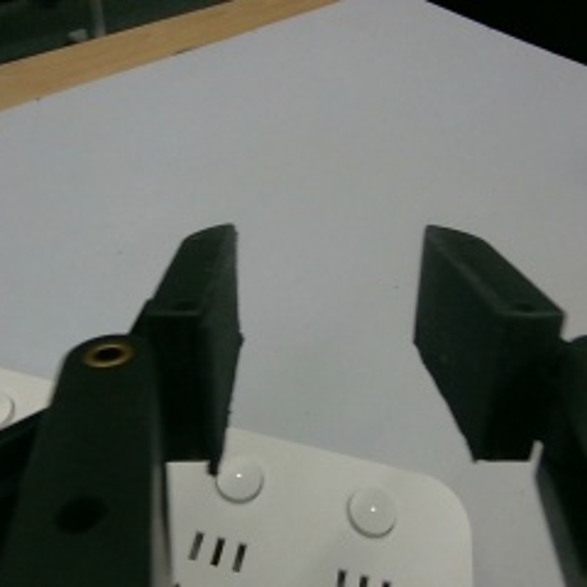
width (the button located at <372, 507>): 0.015 meters
